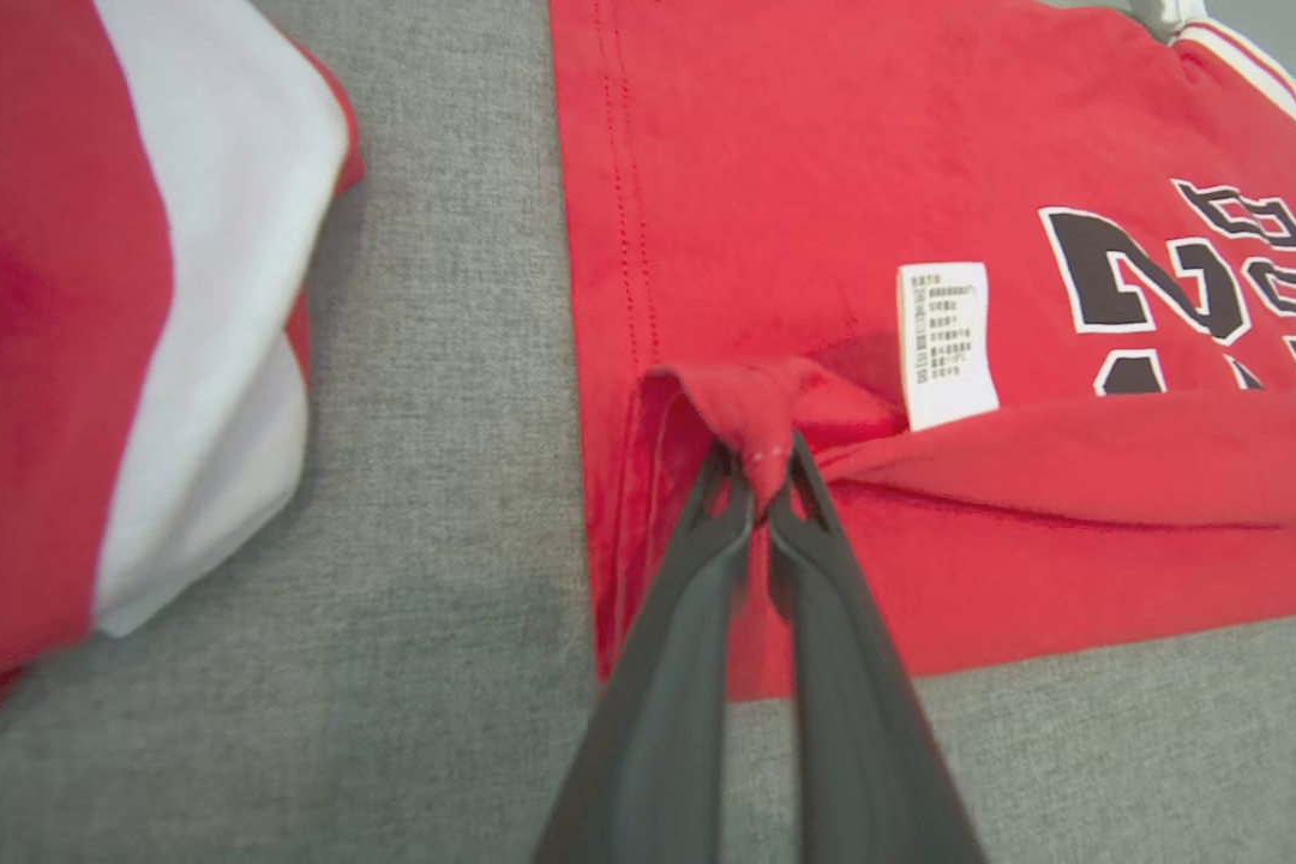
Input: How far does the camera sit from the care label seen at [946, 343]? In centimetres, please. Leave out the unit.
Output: 12.0
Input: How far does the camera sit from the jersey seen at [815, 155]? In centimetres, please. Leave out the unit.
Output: 15.9
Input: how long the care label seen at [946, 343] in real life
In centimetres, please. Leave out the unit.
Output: 3.3
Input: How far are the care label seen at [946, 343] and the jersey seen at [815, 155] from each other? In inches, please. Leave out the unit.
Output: 2.8
